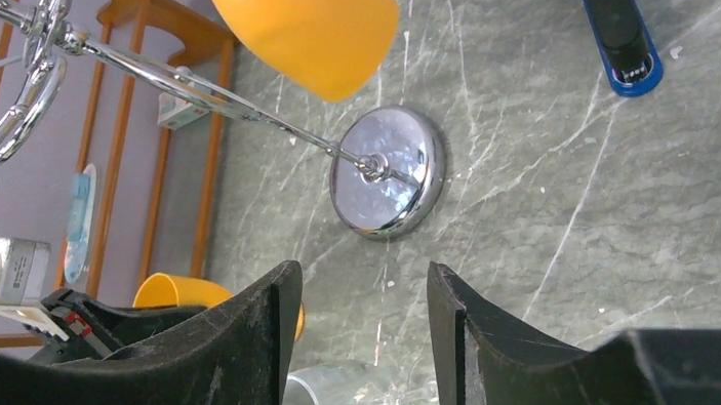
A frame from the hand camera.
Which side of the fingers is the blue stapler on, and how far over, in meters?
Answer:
0.177 meters right
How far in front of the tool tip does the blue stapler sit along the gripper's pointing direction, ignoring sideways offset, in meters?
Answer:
roughly 0.205 meters
